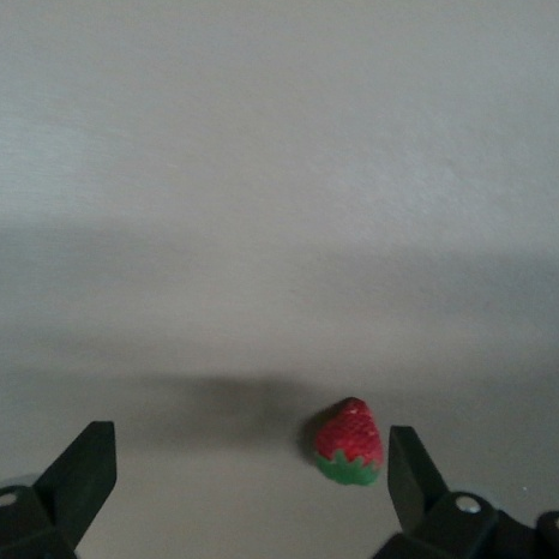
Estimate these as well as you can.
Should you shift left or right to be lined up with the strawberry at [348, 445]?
right

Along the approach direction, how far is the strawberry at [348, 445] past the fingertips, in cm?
around 3.7 cm

